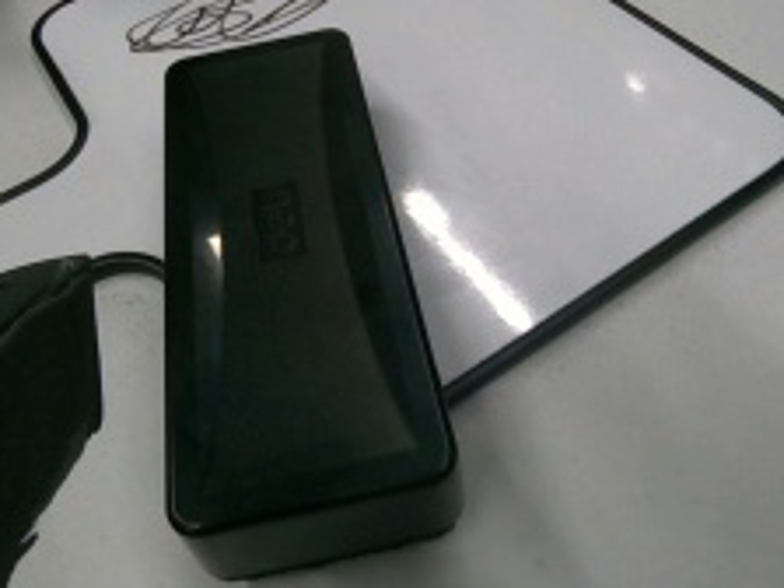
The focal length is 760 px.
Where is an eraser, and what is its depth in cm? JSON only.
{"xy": [299, 292], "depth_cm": 14.9}
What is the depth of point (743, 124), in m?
0.203
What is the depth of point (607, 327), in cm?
17.2
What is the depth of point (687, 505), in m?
0.147
